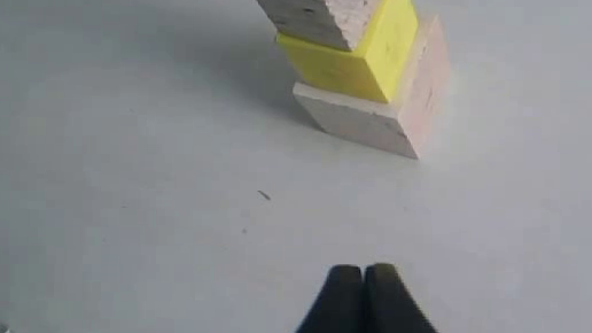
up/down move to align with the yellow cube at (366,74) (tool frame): Up by 0.1cm.
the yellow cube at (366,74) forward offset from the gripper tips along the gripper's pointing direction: 21.9cm.
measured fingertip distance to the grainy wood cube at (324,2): 18.0cm.
